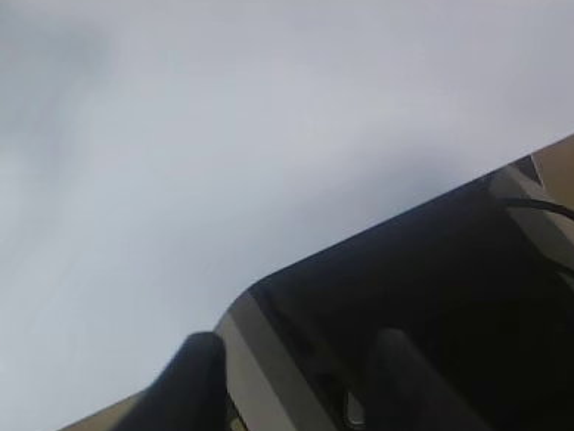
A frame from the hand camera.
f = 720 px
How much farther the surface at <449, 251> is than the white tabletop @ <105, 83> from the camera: 11.6in.
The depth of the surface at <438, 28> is 12.7in.
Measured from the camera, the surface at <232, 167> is 12.6in away.
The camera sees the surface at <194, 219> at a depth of 12.7in.
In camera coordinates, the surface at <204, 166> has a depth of 12.5in.
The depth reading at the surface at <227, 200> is 12.7in.
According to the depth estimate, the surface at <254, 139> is 12.6in from the camera.
